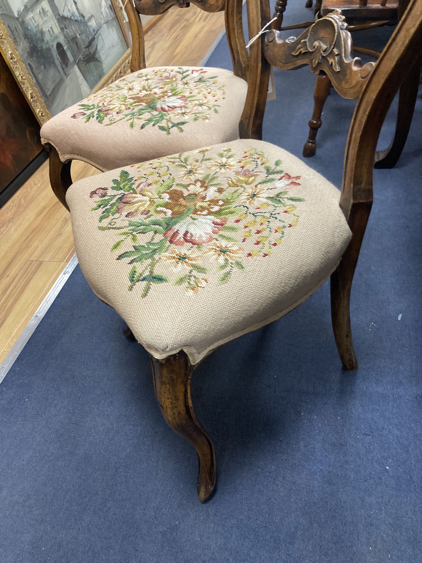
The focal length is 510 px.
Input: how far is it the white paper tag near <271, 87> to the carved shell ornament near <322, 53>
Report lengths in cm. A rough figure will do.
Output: Looks like 21 cm.
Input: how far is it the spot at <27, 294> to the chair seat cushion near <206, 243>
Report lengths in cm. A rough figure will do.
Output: Looks like 84 cm.
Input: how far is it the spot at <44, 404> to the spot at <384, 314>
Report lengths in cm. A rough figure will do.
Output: Looks like 83 cm.
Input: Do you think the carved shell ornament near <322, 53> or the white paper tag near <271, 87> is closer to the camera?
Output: Looks like the carved shell ornament.
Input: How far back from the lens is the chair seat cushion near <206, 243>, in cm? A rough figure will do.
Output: 83 cm or so.
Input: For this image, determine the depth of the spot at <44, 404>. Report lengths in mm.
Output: Roughly 1197 mm.
